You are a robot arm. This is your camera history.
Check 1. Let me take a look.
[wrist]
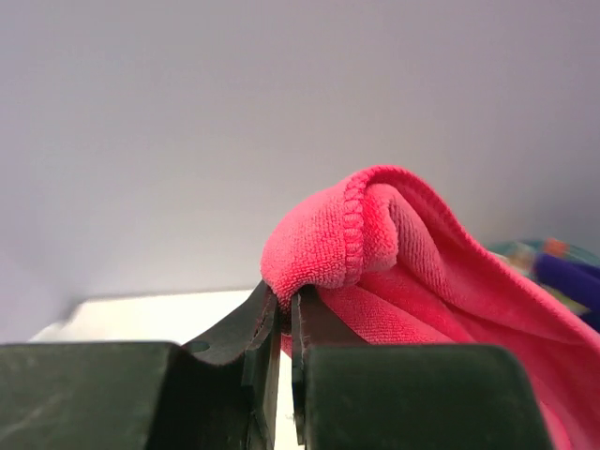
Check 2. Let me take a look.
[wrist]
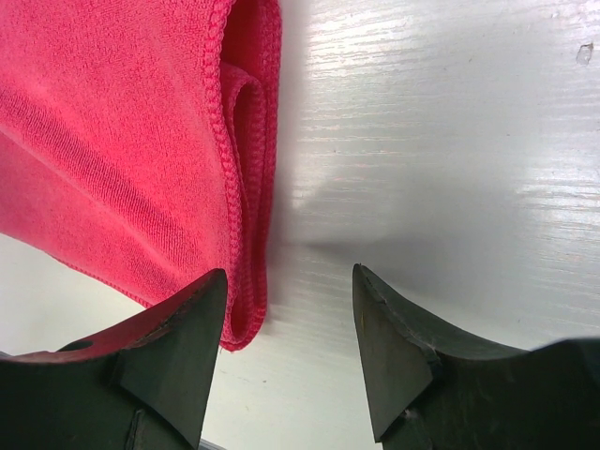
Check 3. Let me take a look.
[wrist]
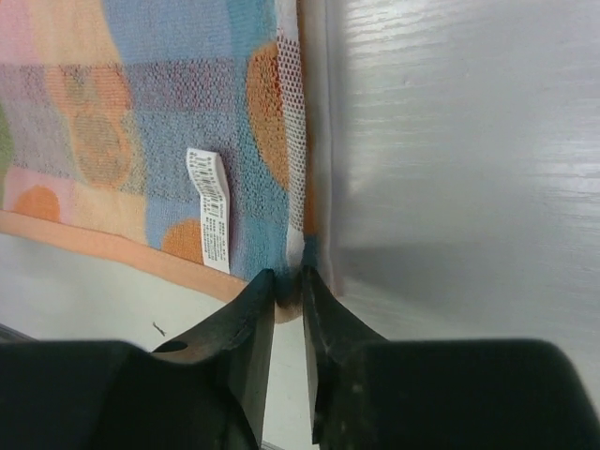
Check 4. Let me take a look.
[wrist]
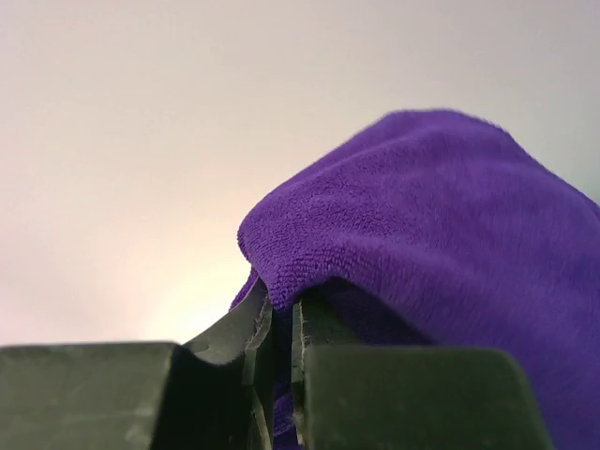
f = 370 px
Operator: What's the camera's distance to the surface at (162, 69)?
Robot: The depth is 33.7 centimeters.
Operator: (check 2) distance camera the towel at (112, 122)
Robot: I'd say 16.3 centimeters.
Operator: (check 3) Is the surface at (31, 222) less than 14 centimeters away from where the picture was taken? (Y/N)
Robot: N.
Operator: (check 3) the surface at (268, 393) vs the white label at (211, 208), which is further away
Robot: Probably the surface at (268, 393).
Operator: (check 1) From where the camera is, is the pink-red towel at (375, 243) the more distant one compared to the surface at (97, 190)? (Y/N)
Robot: N.
